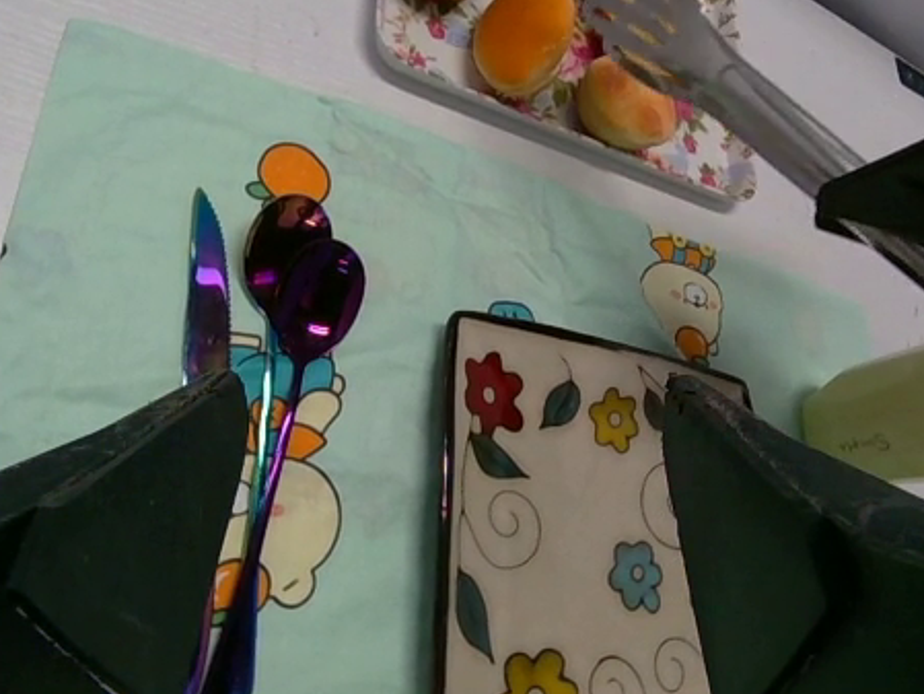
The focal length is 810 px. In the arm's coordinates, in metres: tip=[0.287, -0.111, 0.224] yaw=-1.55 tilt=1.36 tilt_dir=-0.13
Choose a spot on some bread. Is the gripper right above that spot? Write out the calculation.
Bread: pixel (521, 29)
Where the gripper would land: (161, 532)
Error right in the picture: about 0.133 m
Error up in the picture: about 0.272 m
Picture right, in the arm's axes = (cos(yaw), sin(yaw)) = (cos(-1.55), sin(-1.55)) = (0.021, -1.000)
Picture up, in the arm's axes = (-sin(yaw), cos(yaw)) = (1.000, 0.021)
Move = error right * picture right + error up * picture up = 0.133 * (0.021, -1.000) + 0.272 * (1.000, 0.021) = (0.275, -0.127) m
Goal = tip + move = (0.287, -0.111) + (0.275, -0.127) = (0.562, -0.238) m
Length of the move = sqrt(0.275^2 + (-0.127)^2) = 0.303 m
Lined up (within 0.02 m)? 0.303 >= 0.02, so no
